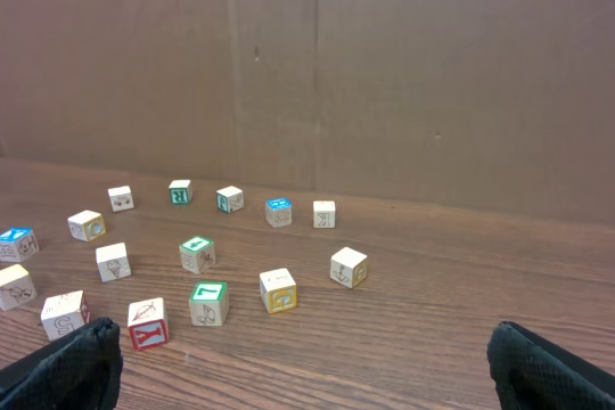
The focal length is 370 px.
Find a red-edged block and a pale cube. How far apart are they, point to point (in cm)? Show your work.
Red-edged block: at (148, 331), depth ≈ 32.1 cm
Pale cube: at (113, 261), depth ≈ 40.9 cm
Difference across the image ≈ 9.2 cm
Depth difference = 40.9 − 32.1 = 8.8 cm
Straight-line distance = √(difference across the image² + depth difference²) = √(9.2² + 8.8²) = 12.7 cm
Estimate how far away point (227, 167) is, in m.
0.69
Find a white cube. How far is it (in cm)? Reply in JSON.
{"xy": [64, 313], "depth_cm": 32.8}
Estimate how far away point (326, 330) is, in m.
0.35
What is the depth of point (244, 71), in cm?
59.9
